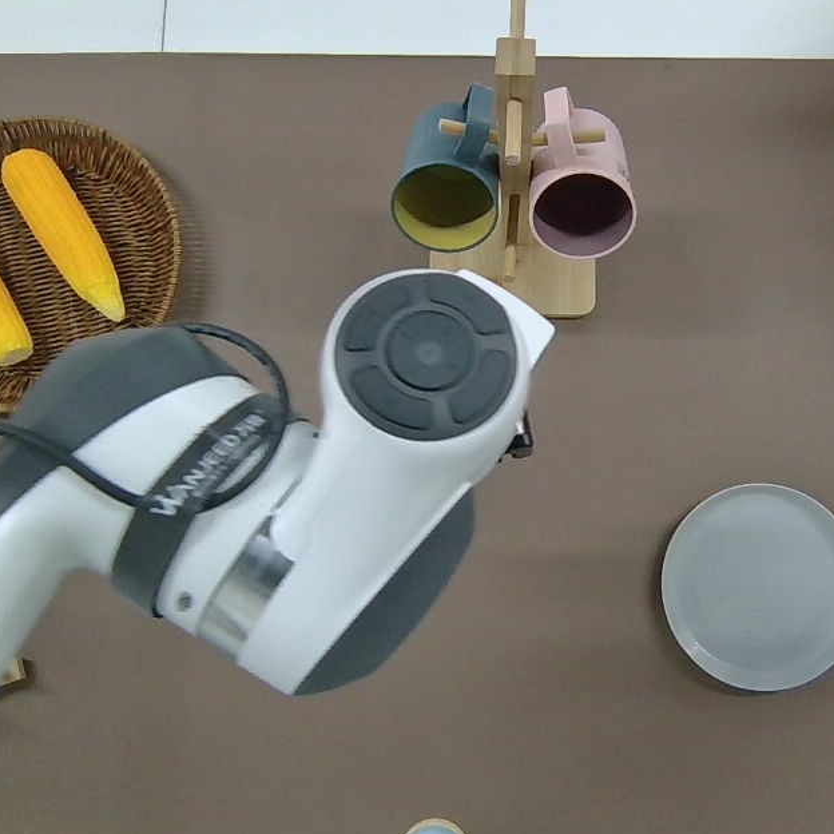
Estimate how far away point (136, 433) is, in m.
0.348
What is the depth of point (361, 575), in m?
0.349
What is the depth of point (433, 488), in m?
0.350
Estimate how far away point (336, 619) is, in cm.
34.8
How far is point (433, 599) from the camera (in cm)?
37.1
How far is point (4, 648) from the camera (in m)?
0.351
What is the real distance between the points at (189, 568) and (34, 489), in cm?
6.4
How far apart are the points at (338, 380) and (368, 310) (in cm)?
2.8
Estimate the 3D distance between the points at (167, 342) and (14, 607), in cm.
11.3
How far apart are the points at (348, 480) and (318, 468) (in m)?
0.013
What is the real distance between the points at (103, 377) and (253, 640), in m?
0.115
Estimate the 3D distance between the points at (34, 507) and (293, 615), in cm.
10.4
